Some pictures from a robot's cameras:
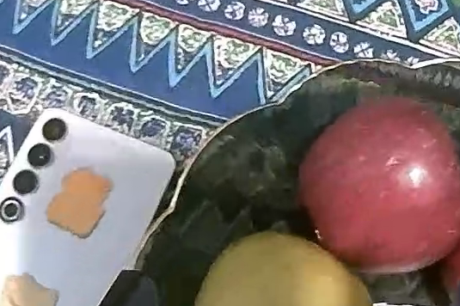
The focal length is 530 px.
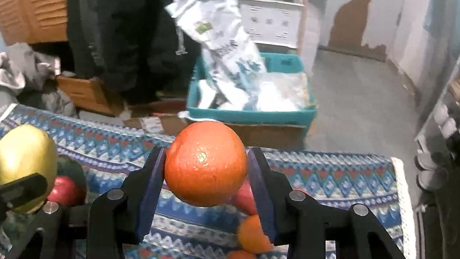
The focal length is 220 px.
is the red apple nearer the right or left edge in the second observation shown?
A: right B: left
B
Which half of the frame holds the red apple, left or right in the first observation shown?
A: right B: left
A
